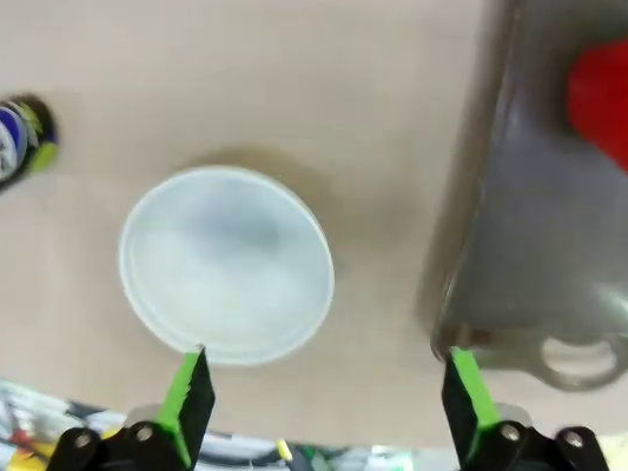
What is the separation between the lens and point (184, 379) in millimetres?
121

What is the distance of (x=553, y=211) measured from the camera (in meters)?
0.245

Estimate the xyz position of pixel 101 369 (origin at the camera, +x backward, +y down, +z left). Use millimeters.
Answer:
(-306, 107, 172)

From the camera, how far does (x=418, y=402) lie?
1.043ft

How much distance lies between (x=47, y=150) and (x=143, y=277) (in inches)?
3.81

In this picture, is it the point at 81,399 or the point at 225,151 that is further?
the point at 81,399

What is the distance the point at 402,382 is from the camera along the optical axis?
30.8cm

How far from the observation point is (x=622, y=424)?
0.352 meters

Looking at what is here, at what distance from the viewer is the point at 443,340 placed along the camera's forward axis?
267mm

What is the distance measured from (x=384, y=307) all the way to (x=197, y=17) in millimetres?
213

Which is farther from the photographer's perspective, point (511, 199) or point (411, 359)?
point (411, 359)

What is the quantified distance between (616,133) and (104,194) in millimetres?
286

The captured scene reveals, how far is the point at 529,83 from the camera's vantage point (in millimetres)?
214

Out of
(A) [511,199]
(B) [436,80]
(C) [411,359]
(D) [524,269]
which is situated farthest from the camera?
(C) [411,359]

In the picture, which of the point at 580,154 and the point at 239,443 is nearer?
the point at 580,154

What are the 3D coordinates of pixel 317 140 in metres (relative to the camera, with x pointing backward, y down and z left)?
(-0.234, -0.053, -0.002)

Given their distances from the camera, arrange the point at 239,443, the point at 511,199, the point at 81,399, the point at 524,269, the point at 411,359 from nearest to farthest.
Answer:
the point at 511,199 → the point at 524,269 → the point at 411,359 → the point at 81,399 → the point at 239,443

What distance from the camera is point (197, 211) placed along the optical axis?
9.84 inches

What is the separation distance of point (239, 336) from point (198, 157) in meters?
0.110

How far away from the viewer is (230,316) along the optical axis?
0.269 metres

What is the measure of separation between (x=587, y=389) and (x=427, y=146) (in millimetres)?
225

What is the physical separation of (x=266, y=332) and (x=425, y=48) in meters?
0.187

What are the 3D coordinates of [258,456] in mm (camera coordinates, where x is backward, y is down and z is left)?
(-563, 321, 82)
